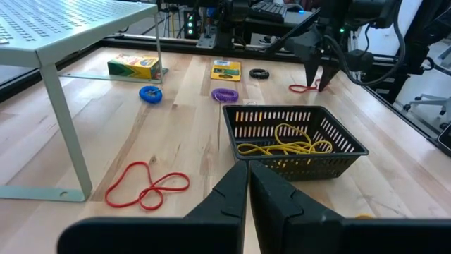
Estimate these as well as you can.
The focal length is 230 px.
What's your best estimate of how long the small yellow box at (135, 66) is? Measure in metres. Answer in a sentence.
The actual length of the small yellow box at (135, 66) is close to 0.109 m.

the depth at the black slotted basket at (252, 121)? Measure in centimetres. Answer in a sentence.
In camera coordinates, the black slotted basket at (252, 121) has a depth of 33.6 cm.

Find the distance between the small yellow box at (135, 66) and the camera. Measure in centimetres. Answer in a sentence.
The z-distance from the camera to the small yellow box at (135, 66) is 50.3 cm.

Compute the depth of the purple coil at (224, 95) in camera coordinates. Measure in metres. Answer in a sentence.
The purple coil at (224, 95) has a depth from the camera of 0.463 m.

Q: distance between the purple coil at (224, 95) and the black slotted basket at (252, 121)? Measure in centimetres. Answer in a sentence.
As the crow flies, the purple coil at (224, 95) to the black slotted basket at (252, 121) is 14.5 cm.

